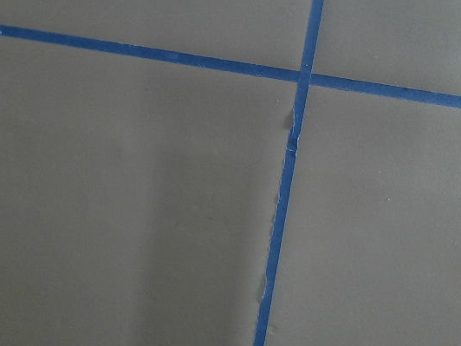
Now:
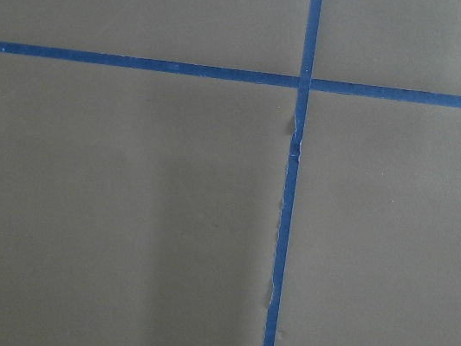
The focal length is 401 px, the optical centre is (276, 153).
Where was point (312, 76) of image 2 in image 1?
[312, 71]
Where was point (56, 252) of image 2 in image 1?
[48, 240]
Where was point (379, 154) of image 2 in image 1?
[376, 152]
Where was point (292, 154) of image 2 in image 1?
[289, 149]
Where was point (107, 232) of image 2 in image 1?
[100, 221]
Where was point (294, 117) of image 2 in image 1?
[292, 111]
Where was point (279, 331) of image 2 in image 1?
[270, 326]
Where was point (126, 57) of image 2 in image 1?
[125, 45]
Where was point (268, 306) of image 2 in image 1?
[260, 300]
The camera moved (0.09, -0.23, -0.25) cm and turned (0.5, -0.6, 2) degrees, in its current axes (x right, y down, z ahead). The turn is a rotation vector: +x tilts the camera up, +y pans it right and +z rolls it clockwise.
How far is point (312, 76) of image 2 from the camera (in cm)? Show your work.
Same point in image 1: (312, 71)
Lens distortion: small
With the camera's turn undone = (312, 71) rotated by (-0.5, 0.6, -2) degrees = (313, 73)
Shift in y = 73 - 76 = -3 px, too small to triangulate
Estimated depth ~ 36.0 cm
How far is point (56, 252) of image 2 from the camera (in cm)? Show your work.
Same point in image 1: (48, 240)
Lens distortion: small
With the camera's turn undone = (48, 240) rotated by (-0.5, 0.6, -2) degrees = (56, 251)
Shift in y = 251 - 252 = -1 px, too small to triangulate
Estimated depth ~ 38.2 cm
